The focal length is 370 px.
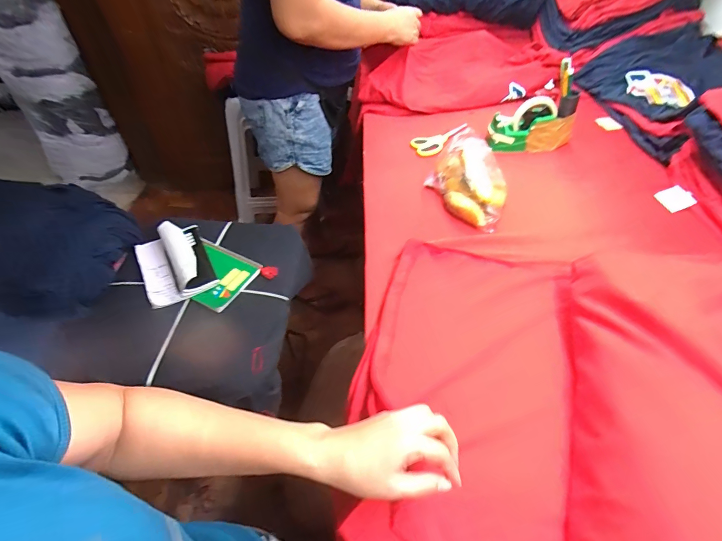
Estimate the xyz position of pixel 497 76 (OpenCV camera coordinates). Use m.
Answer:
(0.388, -0.550, 1.040)

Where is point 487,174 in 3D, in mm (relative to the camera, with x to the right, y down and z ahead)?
(241, -184, 700)

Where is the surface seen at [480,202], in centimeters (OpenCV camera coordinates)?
(22.0, -12.6, 67.9)

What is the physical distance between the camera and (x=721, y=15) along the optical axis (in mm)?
1051

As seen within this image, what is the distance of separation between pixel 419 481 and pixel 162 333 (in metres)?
0.628

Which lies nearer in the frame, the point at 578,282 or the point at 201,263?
the point at 578,282

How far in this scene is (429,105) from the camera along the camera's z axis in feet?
3.294

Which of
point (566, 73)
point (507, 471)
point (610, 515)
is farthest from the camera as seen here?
point (566, 73)

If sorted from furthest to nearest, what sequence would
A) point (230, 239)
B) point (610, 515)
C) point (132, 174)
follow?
point (132, 174)
point (230, 239)
point (610, 515)

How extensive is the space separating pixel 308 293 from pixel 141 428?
4.416ft

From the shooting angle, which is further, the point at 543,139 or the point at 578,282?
the point at 543,139

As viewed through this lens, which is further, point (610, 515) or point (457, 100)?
point (457, 100)

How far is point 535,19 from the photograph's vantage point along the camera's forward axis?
1327mm

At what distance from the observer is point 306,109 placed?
967mm

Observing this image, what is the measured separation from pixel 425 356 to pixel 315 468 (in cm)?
23.3

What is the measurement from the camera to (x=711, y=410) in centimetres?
33.5

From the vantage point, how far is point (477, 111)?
1000mm

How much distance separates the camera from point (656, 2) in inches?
43.03

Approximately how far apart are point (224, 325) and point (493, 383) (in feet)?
1.830

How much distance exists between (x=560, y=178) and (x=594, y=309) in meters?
0.445

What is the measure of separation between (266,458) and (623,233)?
2.500ft

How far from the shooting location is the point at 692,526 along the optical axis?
28.7 cm

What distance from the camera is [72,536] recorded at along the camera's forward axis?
189 millimetres
